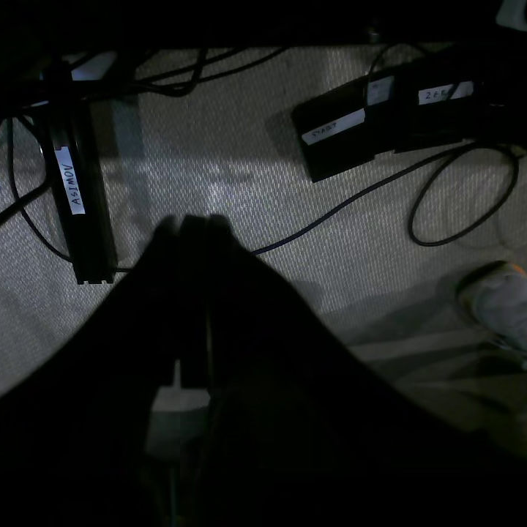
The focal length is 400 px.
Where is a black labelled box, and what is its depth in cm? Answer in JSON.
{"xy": [76, 198], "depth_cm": 50.1}
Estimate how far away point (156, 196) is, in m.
0.59
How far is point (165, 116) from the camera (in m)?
0.53
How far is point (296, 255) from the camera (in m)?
0.67
